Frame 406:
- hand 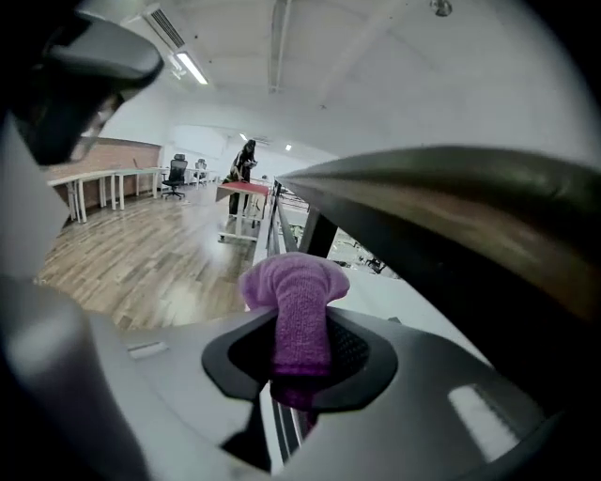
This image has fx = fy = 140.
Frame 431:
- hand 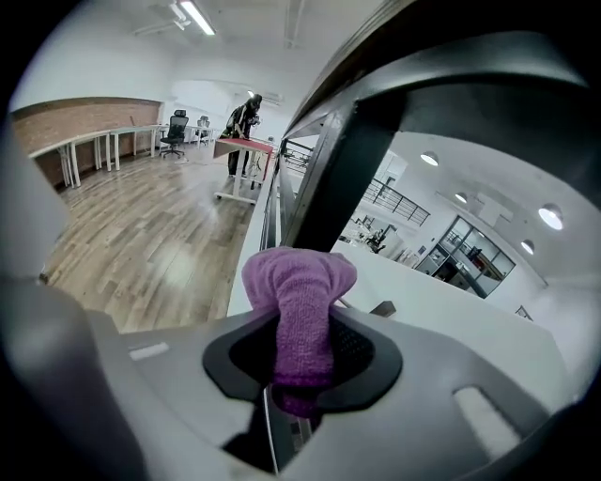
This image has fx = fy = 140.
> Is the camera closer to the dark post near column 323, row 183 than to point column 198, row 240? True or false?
True
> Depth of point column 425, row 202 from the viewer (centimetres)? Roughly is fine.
539 cm
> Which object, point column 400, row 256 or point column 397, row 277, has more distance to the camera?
Point column 400, row 256
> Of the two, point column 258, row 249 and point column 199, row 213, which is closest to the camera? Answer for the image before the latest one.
Point column 258, row 249
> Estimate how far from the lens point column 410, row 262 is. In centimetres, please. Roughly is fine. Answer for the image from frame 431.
627 cm
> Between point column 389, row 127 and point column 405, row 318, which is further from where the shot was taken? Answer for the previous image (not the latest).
Point column 389, row 127
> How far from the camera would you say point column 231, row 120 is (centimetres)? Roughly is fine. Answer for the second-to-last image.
298 cm
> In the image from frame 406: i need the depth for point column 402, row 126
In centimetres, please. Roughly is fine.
284 cm
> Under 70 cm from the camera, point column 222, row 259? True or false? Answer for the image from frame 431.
False
